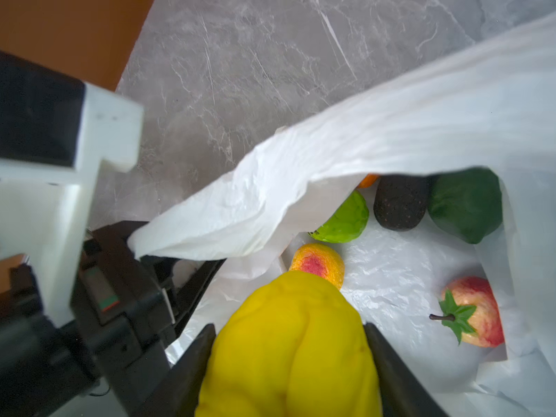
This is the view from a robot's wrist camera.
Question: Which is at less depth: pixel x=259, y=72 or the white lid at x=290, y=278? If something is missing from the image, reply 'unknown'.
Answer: unknown

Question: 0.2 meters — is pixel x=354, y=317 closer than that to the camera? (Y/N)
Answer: Y

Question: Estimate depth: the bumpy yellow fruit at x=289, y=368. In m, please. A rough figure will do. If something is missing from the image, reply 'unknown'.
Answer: 0.07

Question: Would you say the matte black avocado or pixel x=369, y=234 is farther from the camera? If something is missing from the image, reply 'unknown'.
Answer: pixel x=369, y=234

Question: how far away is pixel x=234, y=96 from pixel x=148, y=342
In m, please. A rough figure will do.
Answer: 0.37

